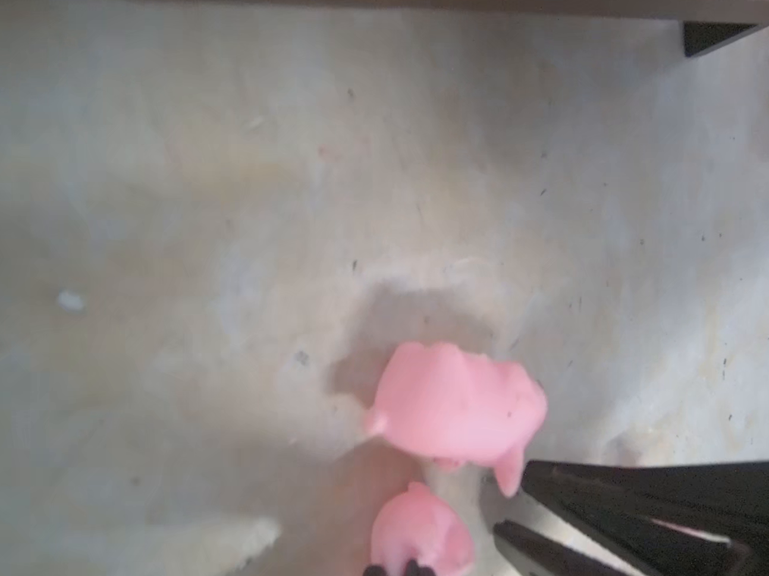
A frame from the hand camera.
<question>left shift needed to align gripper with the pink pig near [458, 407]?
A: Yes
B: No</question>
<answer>B</answer>
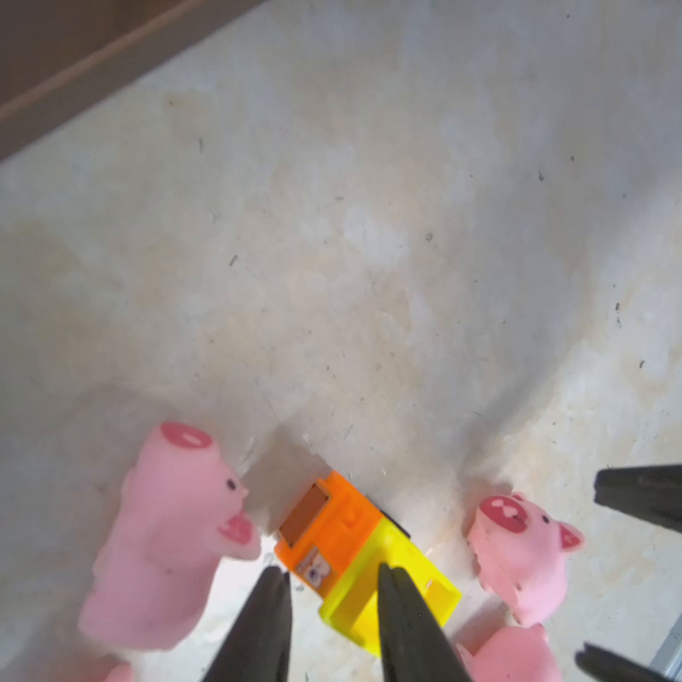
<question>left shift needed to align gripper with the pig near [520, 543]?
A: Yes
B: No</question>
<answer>B</answer>
